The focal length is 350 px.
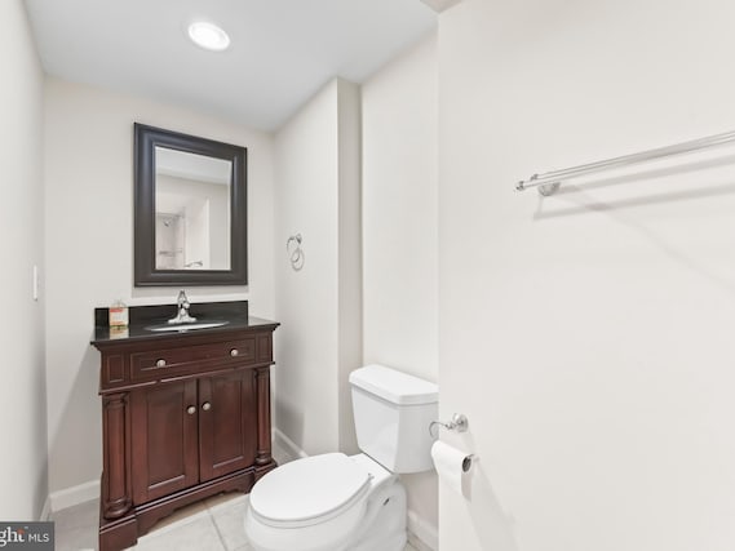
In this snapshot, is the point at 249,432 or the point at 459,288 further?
the point at 249,432

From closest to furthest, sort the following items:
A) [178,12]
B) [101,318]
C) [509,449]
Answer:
[509,449]
[178,12]
[101,318]

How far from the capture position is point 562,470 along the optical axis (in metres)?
0.82

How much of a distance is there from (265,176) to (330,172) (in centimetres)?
86

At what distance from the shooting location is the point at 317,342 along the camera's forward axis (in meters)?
2.07

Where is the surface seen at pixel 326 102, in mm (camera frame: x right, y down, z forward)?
(-227, -968, 1974)

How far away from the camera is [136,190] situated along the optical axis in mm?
2097

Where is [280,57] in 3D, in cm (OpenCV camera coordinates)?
(-42, -106, 173)

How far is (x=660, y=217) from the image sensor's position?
0.67 metres

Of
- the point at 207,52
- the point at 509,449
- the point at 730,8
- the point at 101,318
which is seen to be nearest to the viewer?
the point at 730,8

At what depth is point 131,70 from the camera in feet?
6.04

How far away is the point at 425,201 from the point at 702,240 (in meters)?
1.02

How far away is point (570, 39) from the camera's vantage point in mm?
802

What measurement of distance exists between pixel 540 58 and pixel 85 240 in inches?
90.3

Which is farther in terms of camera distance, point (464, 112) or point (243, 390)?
point (243, 390)

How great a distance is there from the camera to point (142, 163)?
211 centimetres

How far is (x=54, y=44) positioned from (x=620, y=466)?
8.58ft

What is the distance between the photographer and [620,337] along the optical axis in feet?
2.37

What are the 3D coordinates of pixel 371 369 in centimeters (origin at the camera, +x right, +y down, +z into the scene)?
(2, 45, 169)

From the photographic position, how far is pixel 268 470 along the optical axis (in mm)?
2006

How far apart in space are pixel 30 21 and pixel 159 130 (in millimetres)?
692

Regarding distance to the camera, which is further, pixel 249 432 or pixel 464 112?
pixel 249 432

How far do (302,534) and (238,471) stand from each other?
0.93 metres
